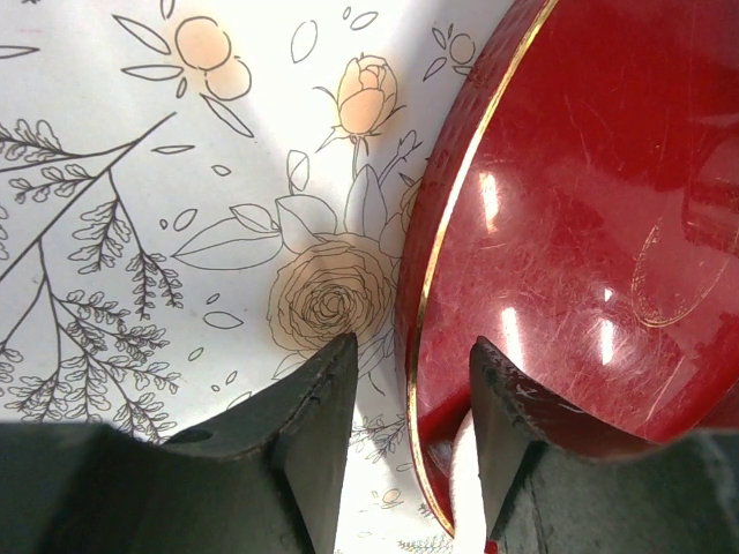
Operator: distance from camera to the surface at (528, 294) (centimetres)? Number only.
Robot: 17.1
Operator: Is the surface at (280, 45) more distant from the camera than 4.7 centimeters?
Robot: Yes
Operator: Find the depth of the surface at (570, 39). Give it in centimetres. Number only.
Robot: 13.4
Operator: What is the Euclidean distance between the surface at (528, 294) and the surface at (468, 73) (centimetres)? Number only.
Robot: 7.8
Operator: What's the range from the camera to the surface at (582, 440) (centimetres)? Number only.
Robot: 6.8
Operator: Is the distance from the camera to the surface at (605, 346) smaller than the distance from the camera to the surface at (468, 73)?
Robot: No
